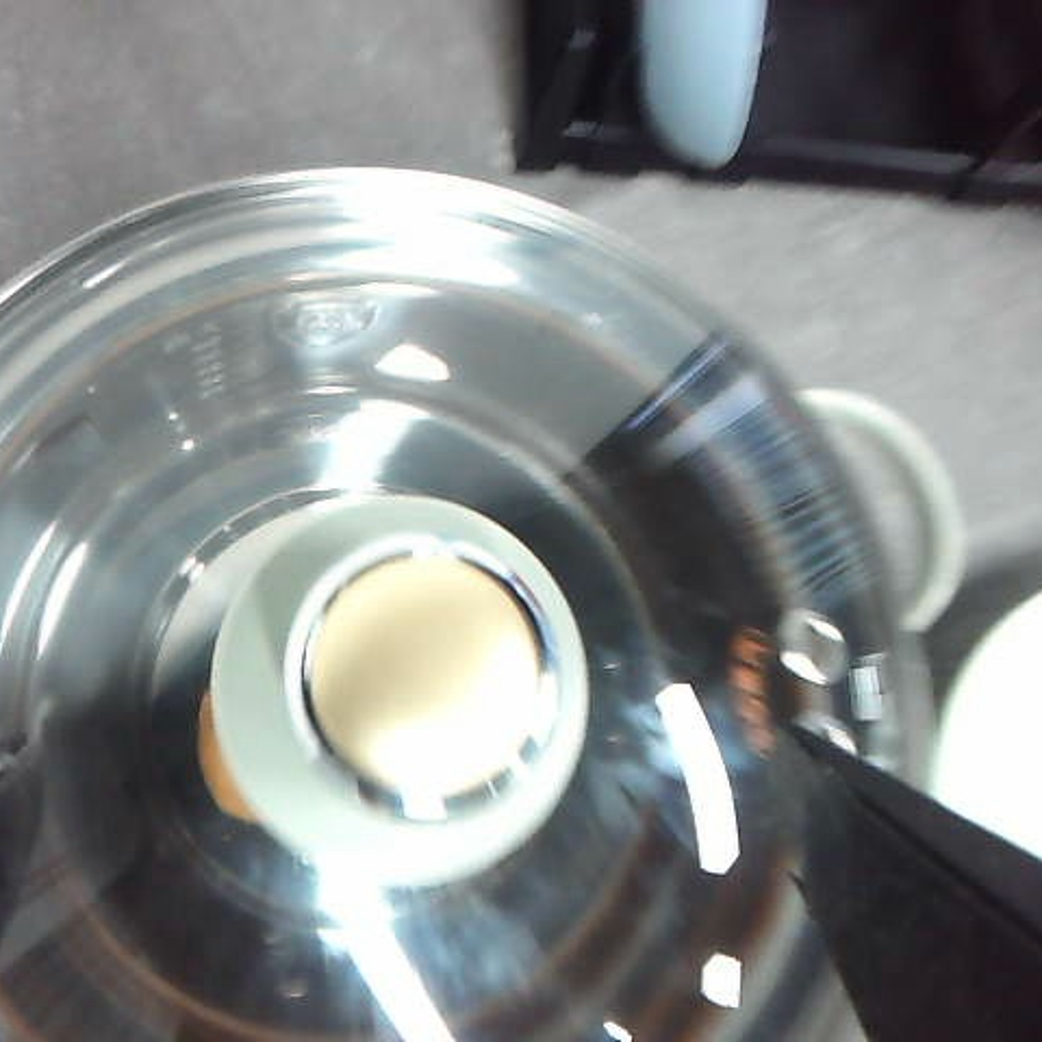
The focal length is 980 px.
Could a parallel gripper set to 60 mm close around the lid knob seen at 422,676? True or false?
True
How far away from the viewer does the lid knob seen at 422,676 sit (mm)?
162 mm, roughly.
